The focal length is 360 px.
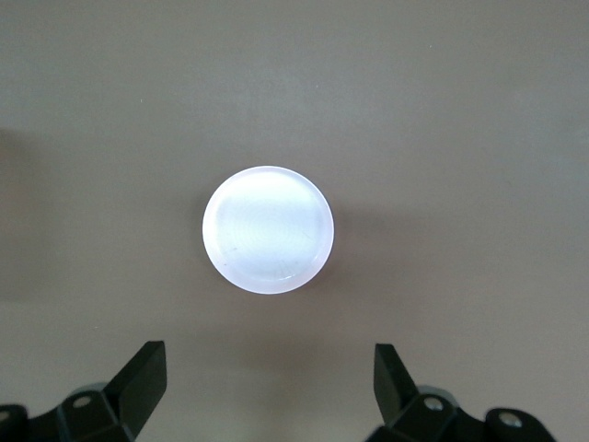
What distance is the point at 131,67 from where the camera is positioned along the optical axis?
0.48 m

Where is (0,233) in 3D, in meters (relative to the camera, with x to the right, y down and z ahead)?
(-0.436, 0.016, 0.519)

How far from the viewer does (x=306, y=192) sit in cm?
50.5

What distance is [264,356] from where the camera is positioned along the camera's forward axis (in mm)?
558

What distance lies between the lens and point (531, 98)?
0.49 m

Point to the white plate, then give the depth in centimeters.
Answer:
(268, 229), 51.7 centimeters

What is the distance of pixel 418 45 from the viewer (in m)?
0.47

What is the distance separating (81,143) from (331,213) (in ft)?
1.20

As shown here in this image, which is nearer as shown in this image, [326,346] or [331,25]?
[331,25]

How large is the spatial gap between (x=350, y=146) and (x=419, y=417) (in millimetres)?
431

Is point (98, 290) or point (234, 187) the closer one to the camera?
point (234, 187)

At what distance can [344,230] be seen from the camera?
1.707ft

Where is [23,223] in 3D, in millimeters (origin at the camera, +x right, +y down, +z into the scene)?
(-400, 1, 517)

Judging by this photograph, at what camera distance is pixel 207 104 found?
486 millimetres

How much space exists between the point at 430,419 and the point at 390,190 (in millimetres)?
434

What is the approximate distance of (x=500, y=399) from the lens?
0.57 meters

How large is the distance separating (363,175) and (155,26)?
1.123 ft

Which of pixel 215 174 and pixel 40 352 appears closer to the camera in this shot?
pixel 215 174
